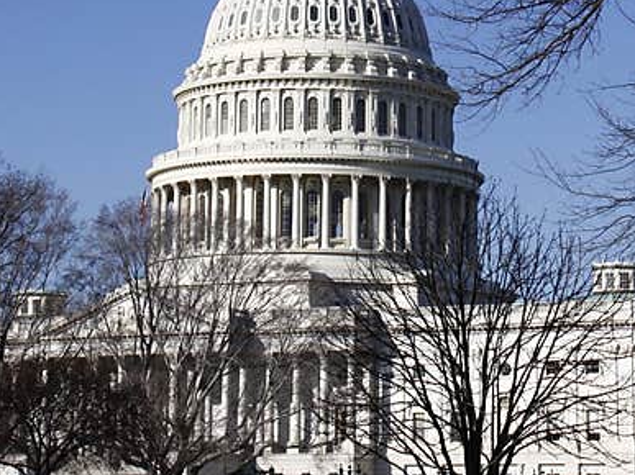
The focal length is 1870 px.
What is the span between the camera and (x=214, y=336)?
79.6m

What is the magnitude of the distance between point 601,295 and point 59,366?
3897cm

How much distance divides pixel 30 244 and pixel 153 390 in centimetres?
786

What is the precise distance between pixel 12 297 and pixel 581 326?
36837 millimetres

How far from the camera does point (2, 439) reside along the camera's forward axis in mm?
71286

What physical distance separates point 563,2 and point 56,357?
64575 mm

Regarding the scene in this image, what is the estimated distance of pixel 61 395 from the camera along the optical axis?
73978 mm

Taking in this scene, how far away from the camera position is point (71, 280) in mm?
79894

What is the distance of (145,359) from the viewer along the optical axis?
79062mm

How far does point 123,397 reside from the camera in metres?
73.9

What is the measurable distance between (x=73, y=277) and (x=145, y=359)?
470 centimetres

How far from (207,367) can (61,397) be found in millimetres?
7350

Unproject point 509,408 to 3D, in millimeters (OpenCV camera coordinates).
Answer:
(3524, 3150, 34302)

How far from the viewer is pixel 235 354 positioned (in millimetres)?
79279

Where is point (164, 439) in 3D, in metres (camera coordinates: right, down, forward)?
(-6.02, 8.01, 74.65)

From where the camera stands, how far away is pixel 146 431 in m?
73.0

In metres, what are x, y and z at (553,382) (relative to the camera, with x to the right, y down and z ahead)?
(4.52, 2.78, 35.68)

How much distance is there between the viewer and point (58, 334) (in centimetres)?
7895
